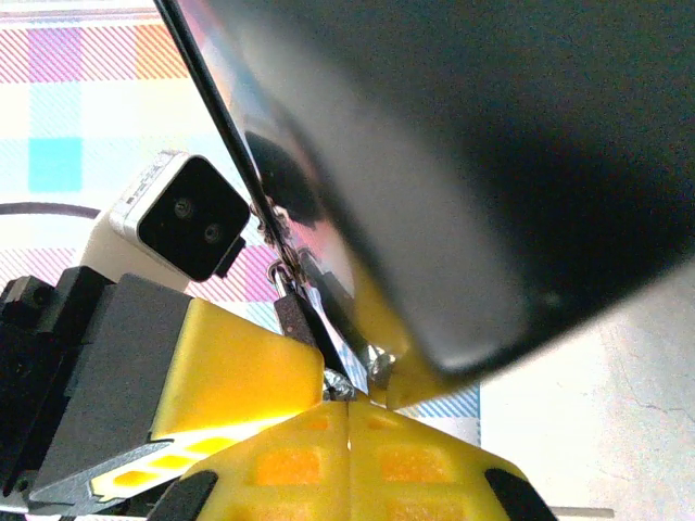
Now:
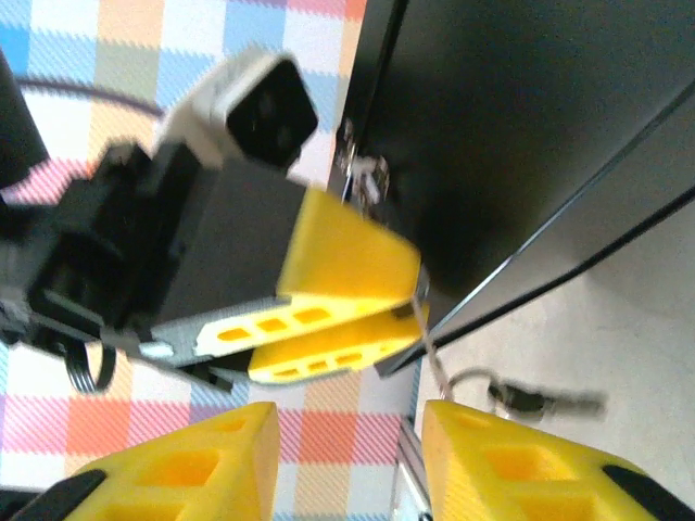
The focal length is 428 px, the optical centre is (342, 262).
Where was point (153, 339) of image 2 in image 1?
moved
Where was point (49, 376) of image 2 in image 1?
hidden
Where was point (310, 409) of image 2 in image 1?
hidden
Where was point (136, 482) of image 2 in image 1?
on the gripper
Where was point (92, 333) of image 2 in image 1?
moved
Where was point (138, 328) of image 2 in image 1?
moved
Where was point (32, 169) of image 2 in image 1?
out of view
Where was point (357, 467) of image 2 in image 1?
out of view
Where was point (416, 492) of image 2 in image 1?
out of view
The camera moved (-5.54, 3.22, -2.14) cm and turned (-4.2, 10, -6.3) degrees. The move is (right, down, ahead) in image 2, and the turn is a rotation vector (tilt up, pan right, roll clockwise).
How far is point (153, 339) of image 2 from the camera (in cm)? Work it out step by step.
In image 1: it moved, so can't triangulate
Depth by eye ≈ 11.4 cm
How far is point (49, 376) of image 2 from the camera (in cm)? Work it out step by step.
In image 1: hidden, so can't triangulate
Depth by eye ≈ 62.9 cm
